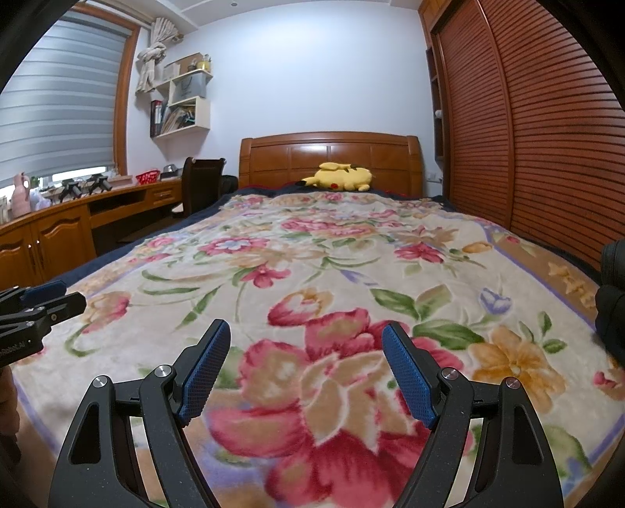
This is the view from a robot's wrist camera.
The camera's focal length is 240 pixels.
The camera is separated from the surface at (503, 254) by 17.2 inches.
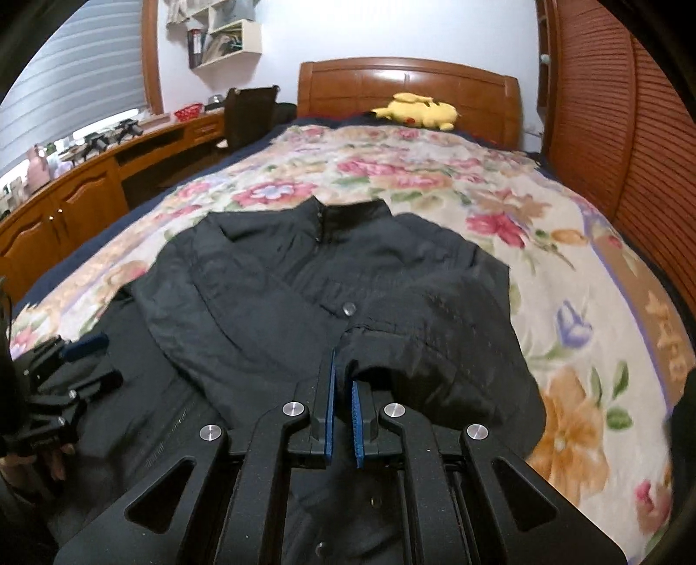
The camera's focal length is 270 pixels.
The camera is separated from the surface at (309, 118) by 54.7 inches.
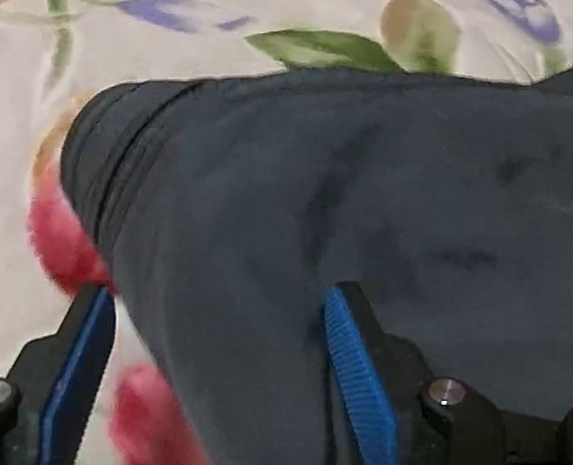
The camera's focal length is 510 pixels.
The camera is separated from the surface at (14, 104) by 9.4 inches.
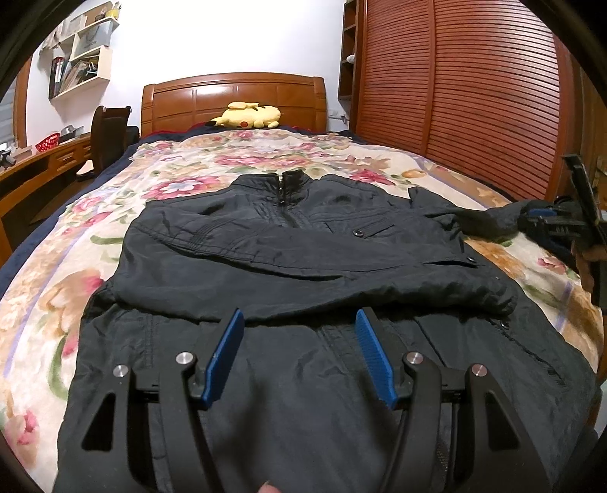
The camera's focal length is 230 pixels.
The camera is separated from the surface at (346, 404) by 4.6 inches.
